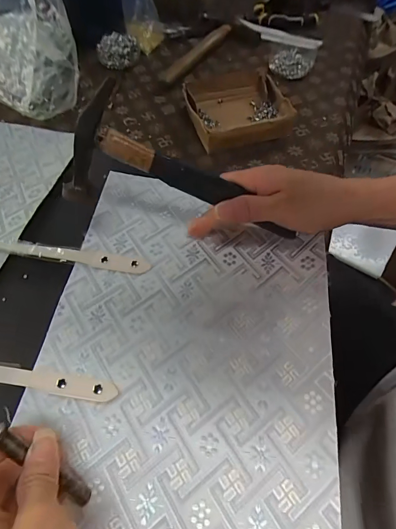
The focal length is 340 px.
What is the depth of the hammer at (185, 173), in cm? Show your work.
Edge pixels: (62, 192), (296, 233)
Physical span across the view ~ 22.2 cm
Span in the image = sqrt((296 - 62)**2 + (233 - 192)**2) = 238 px
Distance = focal length * physical span / span in the image = 340 * 22.2 / 238 = 31.7 cm
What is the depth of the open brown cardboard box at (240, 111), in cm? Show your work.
Edge pixels: (190, 120), (287, 98)
Physical span across the view ~ 15.1 cm
Span in the image = sqrt((287 - 190)**2 + (120 - 98)**2) = 99 px
Distance = focal length * physical span / span in the image = 340 * 15.1 / 99 = 51.9 cm
